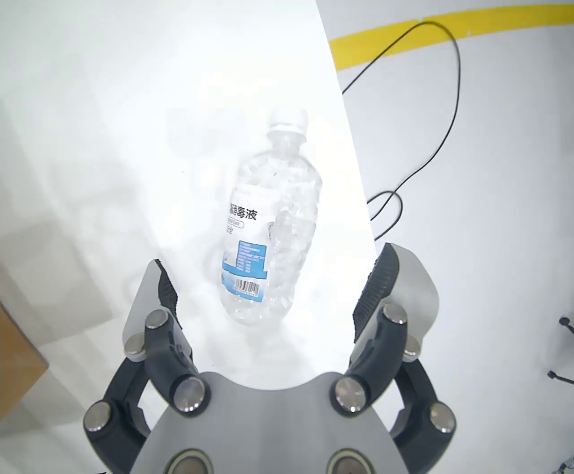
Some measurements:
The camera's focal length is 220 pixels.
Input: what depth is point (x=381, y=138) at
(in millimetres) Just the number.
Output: 691
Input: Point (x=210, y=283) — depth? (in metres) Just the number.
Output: 0.231
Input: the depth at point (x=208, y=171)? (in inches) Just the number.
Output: 7.8
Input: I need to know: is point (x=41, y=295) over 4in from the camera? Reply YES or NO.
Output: YES
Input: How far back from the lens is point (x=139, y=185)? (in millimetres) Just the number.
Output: 192
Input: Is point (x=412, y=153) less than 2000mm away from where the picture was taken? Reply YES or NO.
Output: YES
